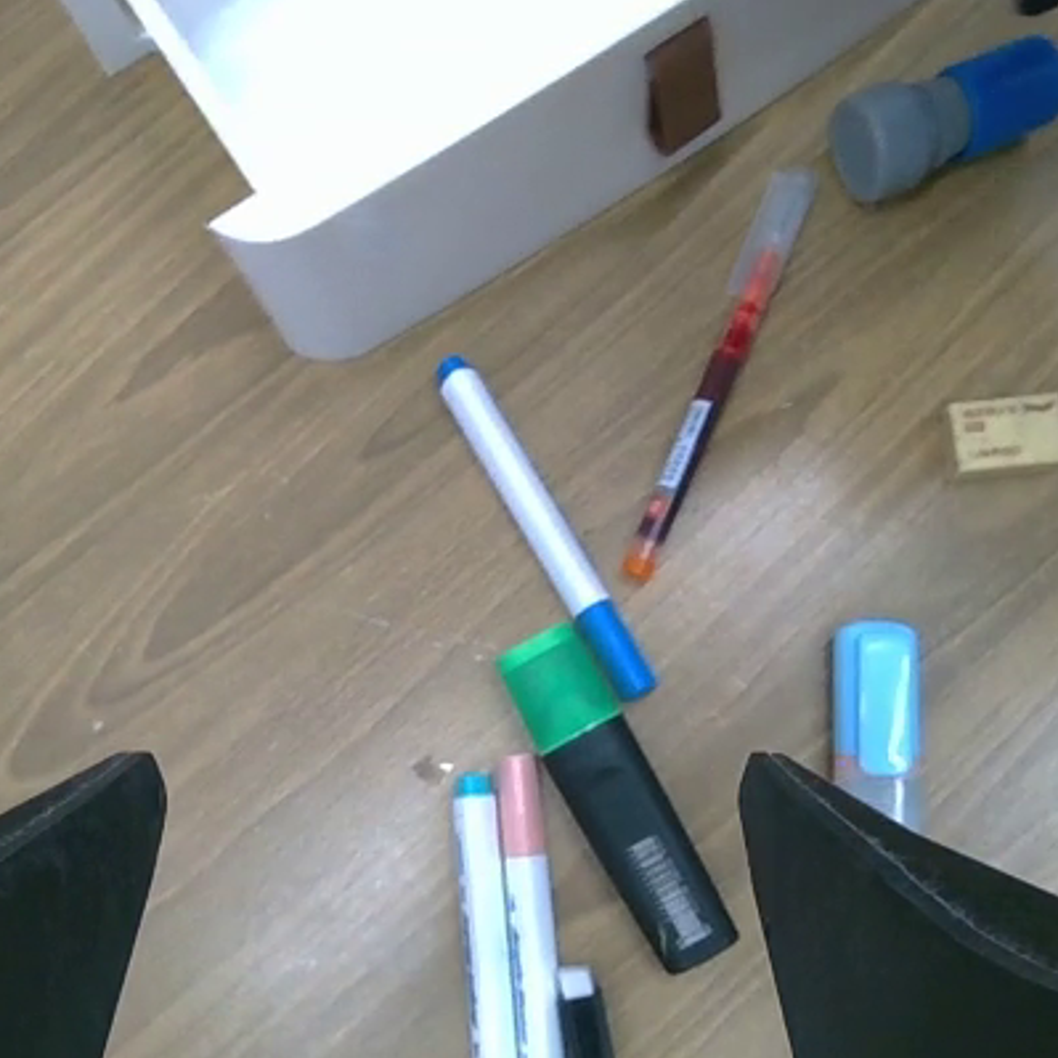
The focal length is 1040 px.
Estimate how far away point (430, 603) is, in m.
0.329
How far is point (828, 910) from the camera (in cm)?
11.3
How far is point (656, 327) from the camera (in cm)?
33.6
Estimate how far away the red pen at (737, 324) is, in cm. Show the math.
Actual size ~ 14.3 cm
Edges: (635, 580), (799, 171)
Size in pixels = sqrt((799 - 635)**2 + (580 - 171)**2) = 441 px
Distance = focal length * actual size / size in pixels = 1040 * 14.3 / 441 = 33.7 cm
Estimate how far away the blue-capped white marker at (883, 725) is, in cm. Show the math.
Actual size ~ 2.3 cm
Edges: (833, 725), (918, 725)
Size in pixels = 918 - 833 = 85 px
Distance = focal length * actual size / size in pixels = 1040 * 2.3 / 85 = 28.1 cm
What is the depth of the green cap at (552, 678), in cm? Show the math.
Actual size ~ 3.1 cm
Edges: (533, 639), (581, 734)
Size in pixels = sqrt((581 - 533)**2 + (734 - 639)**2) = 106 px
Distance = focal length * actual size / size in pixels = 1040 * 3.1 / 106 = 30.4 cm
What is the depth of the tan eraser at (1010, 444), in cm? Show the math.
Actual size ~ 2.3 cm
Edges: (1005, 397), (1013, 471)
Size in pixels = sqrt((1013 - 1005)**2 + (471 - 397)**2) = 74 px
Distance = focal length * actual size / size in pixels = 1040 * 2.3 / 74 = 32.3 cm
